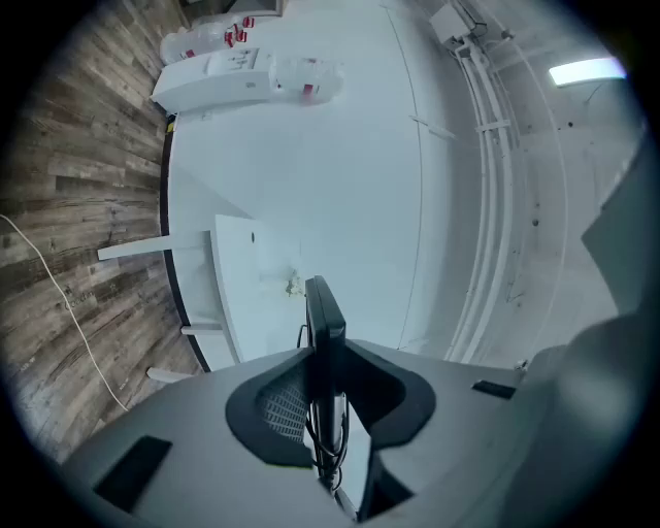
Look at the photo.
Question: Depth comparison between the surface at (281,296) and the surface at (366,303): which is farther?
Answer: The surface at (366,303), I'd say.

Question: How far from the camera would you say the surface at (403,195) is in meters? No need to be exact.
Answer: Roughly 1.3 m from the viewpoint.

Question: What depth would a depth sensor at the camera report for the surface at (199,362) in meters? No need to be exact.
Answer: It's 1.1 m away.

Question: Which is nearer to us in this shot, the surface at (388,282) or the surface at (449,294)?
Answer: It looks like the surface at (388,282) is nearer.

Question: At what distance from the camera does the surface at (414,240) appear in meters? No need to be exact.
Answer: I'd say 1.4 m.

